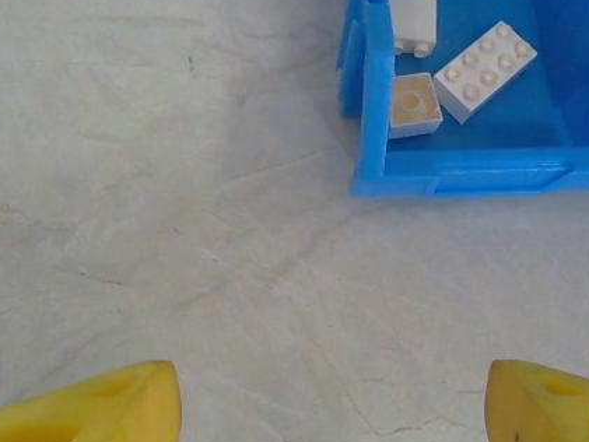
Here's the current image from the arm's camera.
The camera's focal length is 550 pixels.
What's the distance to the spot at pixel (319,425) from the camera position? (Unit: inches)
Roughly 11.4 in.
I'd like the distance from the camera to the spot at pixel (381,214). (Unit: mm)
Roughly 320 mm.
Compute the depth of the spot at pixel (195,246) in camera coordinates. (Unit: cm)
Roughly 31.2 cm.
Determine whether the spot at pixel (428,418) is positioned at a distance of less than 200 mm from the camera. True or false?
False.
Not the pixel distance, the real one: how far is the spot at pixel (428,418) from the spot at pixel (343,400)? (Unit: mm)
Roughly 46 mm.
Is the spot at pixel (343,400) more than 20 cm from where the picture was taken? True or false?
True.
